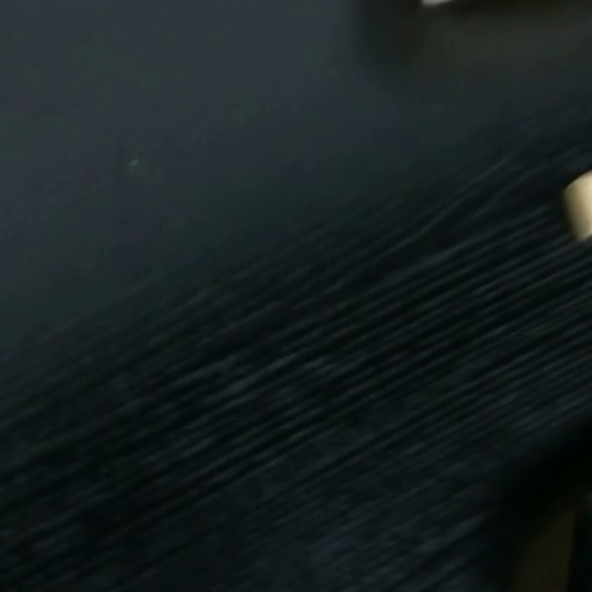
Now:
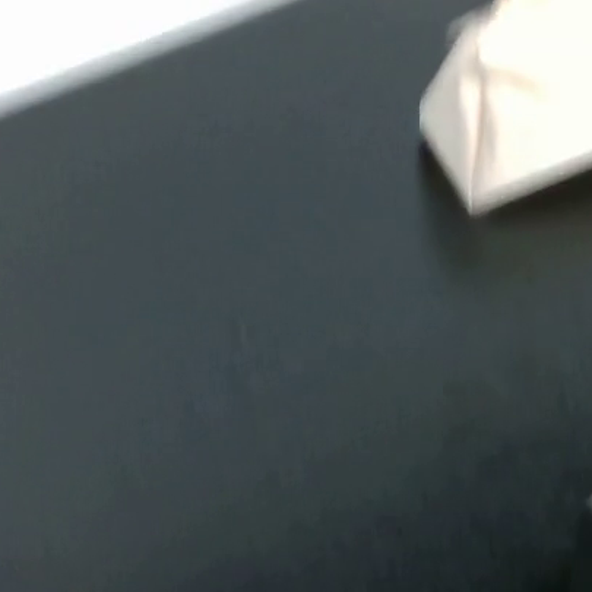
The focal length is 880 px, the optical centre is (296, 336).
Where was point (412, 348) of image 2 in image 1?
[355, 212]
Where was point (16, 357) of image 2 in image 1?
out of view
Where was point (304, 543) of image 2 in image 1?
[231, 471]
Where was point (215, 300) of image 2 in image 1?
[86, 137]
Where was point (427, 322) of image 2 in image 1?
[372, 175]
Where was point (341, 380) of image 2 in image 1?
[265, 256]
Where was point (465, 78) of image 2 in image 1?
out of view
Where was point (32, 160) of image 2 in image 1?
out of view
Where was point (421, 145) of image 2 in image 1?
out of view
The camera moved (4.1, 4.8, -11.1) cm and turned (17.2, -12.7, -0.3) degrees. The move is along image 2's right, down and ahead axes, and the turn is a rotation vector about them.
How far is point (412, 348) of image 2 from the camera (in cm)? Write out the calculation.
Match in image 1: (355, 212)
Lens distortion: small
Without the rotation = (355, 212) rotated by (-17.2, 12.7, 0.3) degrees = (559, 481)
Parallax in x = 559 - 412 = 147 px
Pixels from centre = 559 - 296 = 263 px
Depth = (focal length · move right - pixels from centre · move ahead) / parallax = (880 · 4.1 - 263 · (-11.1)) / 147 = (3608 - (-2919.3)) / 147 = 6527.3 / 147 = 44.4 cm
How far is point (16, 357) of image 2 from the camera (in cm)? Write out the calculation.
Match in image 1: out of view, so can't triangulate
Depth ≈ 45.8 cm
